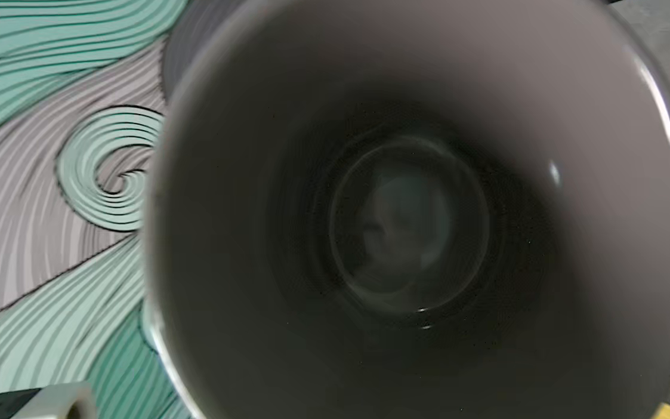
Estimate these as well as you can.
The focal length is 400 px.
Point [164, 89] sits 65.2 centimeters from the camera.
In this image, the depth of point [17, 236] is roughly 59.5 centimeters.
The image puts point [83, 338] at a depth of 63.4 centimeters.
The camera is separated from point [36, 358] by 61.5 centimeters.
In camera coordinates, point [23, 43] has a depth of 58.2 centimeters.
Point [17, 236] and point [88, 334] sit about 14.8 centimeters from each other.
